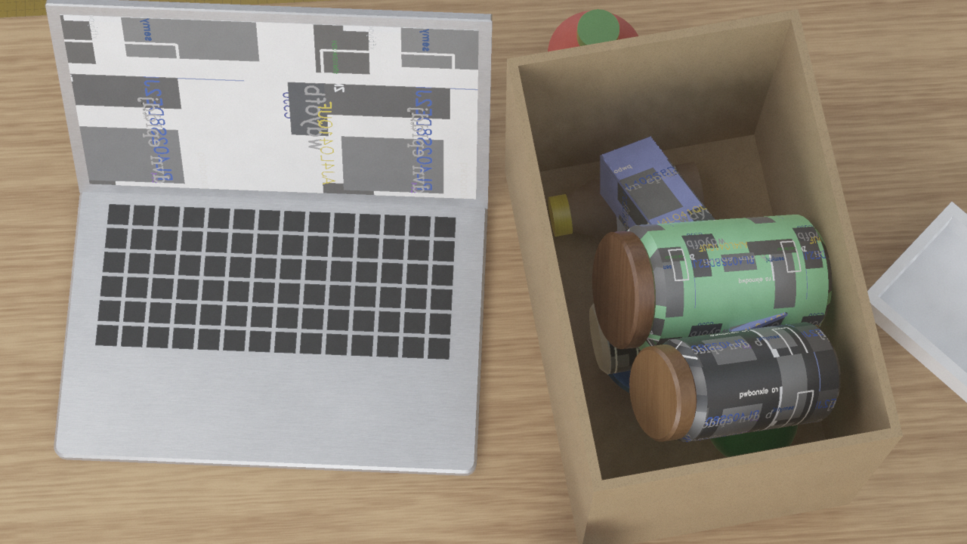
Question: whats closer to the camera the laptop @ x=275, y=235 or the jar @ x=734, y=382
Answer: The jar.

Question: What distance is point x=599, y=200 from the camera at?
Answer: 5.3 feet.

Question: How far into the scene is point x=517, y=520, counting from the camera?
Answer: 5.2 feet.

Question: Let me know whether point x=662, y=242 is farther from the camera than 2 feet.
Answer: Yes.

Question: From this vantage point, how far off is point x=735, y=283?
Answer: 4.8 feet.

